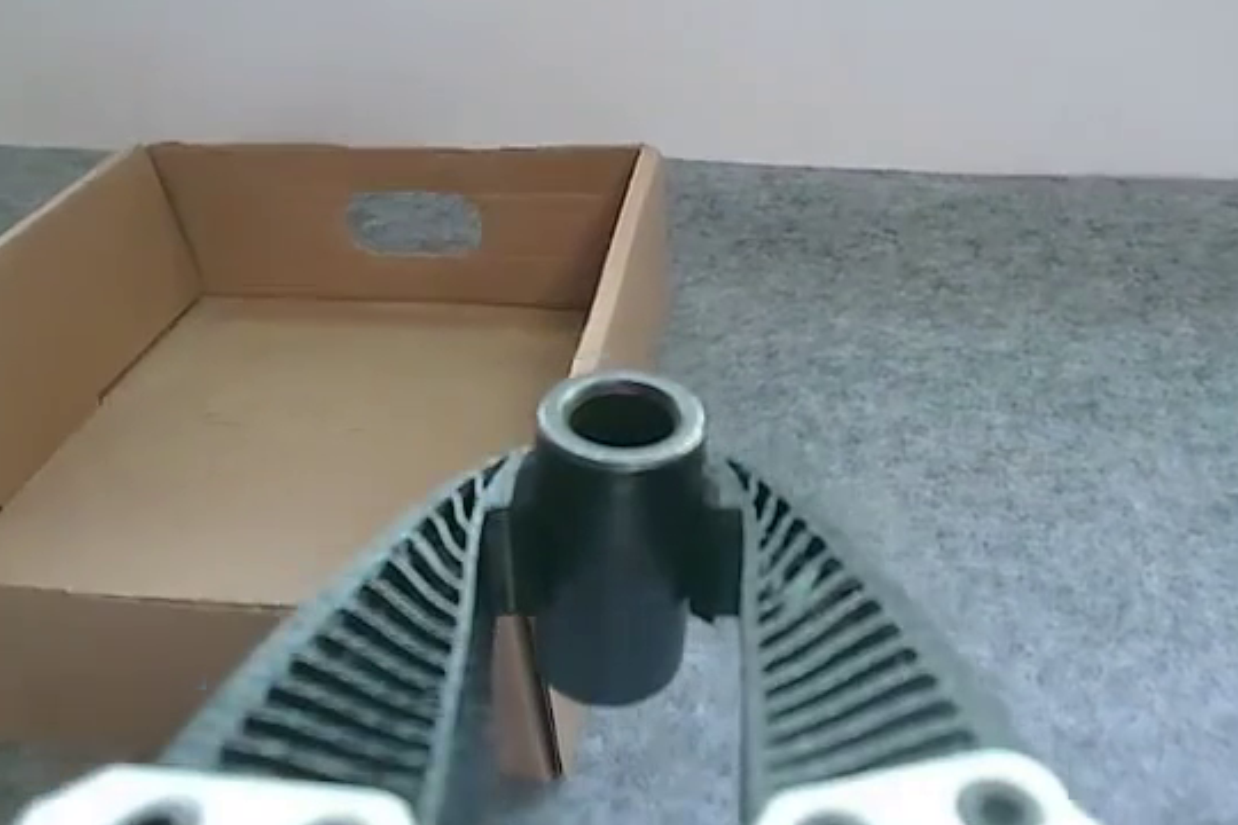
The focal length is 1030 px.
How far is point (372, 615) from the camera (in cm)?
9.5
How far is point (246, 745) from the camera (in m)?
0.079
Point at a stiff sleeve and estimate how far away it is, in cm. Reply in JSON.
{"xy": [610, 603], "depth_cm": 11.5}
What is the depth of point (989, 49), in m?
0.415
